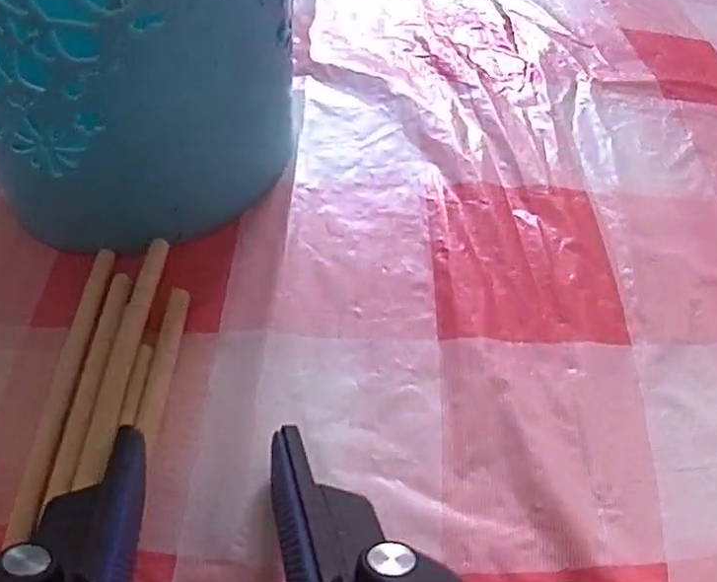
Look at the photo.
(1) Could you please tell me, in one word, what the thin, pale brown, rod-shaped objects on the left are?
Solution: Sticks
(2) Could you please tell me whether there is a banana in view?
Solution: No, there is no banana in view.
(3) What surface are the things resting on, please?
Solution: A shiny red-and-white checked tablecloth
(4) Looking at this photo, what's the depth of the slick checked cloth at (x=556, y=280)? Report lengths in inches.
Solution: approximately 6.4 in
